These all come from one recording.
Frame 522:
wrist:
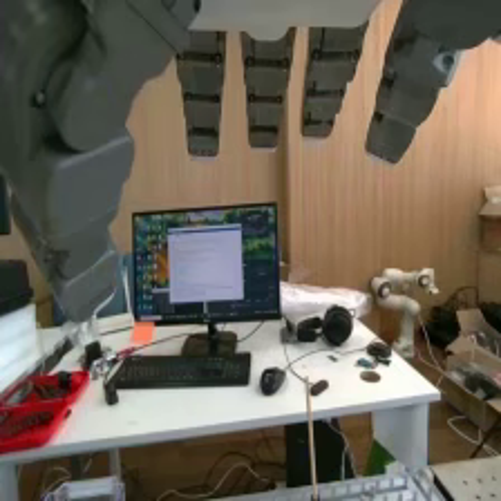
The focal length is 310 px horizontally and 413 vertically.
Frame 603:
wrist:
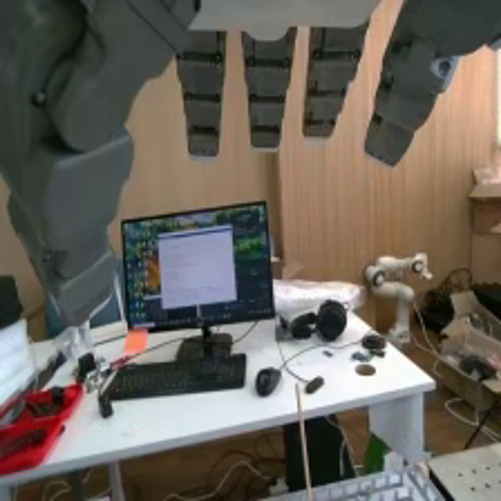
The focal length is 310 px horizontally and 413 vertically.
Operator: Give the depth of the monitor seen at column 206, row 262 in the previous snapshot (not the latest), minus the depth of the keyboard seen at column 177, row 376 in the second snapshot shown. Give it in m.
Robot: 0.155
